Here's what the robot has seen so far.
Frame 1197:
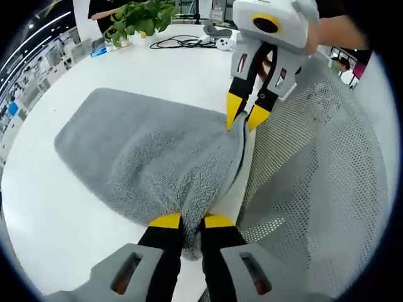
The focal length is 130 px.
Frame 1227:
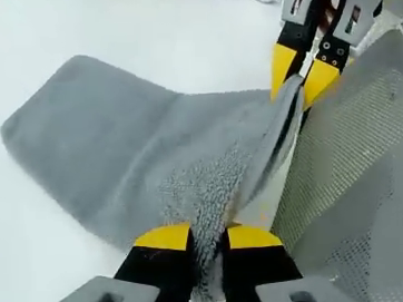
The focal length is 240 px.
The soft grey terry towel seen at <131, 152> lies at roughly two hundred forty-one millimetres from the camera.
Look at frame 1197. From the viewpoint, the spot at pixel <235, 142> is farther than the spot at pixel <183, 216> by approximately forty millimetres.
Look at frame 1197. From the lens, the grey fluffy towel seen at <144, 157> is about one hundred fifty-one millimetres away.
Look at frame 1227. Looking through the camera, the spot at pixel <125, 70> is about three hundred eight millimetres away.
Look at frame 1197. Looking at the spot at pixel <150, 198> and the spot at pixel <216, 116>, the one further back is the spot at pixel <216, 116>.
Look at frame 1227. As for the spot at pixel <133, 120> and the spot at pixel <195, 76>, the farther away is the spot at pixel <195, 76>.
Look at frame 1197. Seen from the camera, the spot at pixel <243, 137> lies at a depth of one hundred thirty-seven millimetres.
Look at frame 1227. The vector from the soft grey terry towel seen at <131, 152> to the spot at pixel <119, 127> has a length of thirty-seven millimetres.
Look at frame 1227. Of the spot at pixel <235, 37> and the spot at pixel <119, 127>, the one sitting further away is the spot at pixel <235, 37>.
